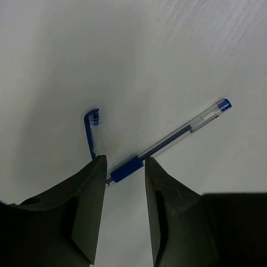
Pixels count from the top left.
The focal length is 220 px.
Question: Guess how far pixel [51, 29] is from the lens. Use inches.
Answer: about 5.3 in

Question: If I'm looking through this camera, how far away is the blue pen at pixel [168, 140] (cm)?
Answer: about 18.2 cm

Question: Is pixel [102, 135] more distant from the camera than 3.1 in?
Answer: yes

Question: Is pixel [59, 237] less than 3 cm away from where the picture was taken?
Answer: no

